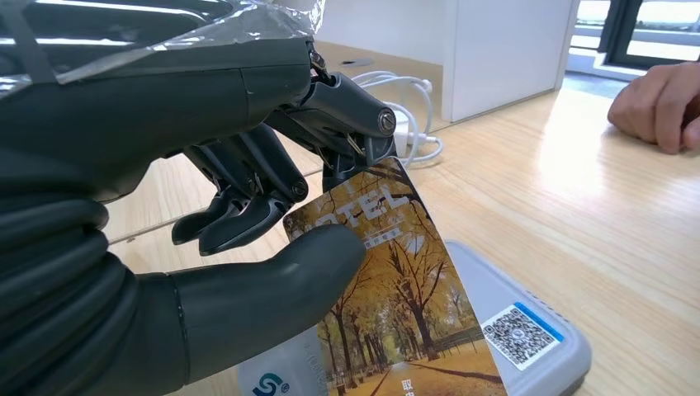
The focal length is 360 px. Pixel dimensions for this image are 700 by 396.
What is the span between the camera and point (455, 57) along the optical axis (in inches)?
13.77

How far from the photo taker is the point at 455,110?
15.00 inches

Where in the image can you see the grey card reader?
[528,347]

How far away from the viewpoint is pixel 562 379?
5.05 inches
